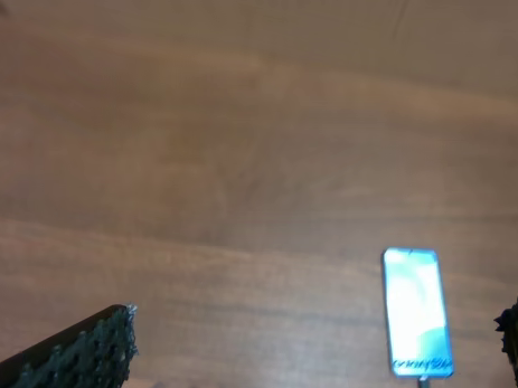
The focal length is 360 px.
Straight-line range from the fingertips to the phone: 15.7 in.
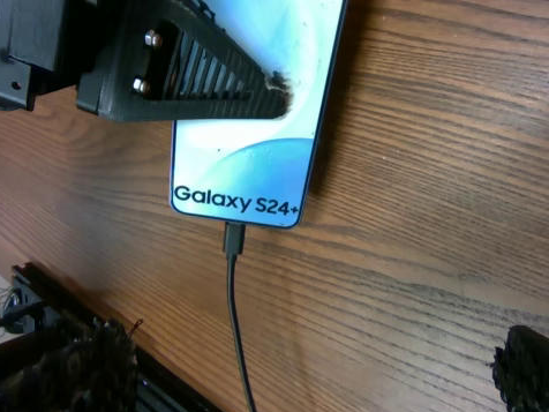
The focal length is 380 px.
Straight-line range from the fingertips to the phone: 5.0 in.
